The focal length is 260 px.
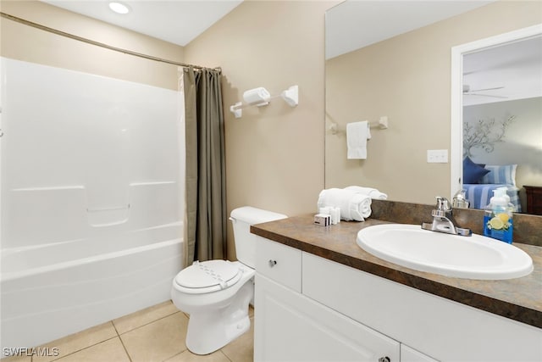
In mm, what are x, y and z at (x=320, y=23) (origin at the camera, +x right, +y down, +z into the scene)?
(292, -928, 1510)

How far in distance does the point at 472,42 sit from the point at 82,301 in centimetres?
254

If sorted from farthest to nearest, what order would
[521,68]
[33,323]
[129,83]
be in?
[129,83] > [33,323] > [521,68]

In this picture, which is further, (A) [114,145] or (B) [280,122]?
(A) [114,145]

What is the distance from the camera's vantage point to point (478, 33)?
994mm

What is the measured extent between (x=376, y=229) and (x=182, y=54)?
2843mm

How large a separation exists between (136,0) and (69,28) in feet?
2.27

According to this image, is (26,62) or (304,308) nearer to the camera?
(304,308)

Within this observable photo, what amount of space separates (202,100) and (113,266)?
4.65ft

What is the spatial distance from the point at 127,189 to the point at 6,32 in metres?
1.47

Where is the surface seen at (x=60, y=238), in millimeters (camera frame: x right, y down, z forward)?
(-1767, 483, 2152)

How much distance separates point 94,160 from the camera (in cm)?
234

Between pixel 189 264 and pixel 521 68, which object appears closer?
pixel 521 68

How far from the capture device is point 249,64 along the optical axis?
6.63ft

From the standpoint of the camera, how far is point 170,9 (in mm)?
2164

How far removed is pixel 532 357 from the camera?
1.67 feet

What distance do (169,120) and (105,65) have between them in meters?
0.73

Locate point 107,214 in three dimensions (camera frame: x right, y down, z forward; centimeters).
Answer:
(-154, 31, 241)

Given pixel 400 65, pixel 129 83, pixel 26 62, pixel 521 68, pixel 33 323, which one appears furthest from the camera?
pixel 129 83

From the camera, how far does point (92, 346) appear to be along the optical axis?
1.58 meters

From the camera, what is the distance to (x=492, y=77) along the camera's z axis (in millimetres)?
958

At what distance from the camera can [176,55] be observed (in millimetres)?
2844

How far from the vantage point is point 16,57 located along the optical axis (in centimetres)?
199
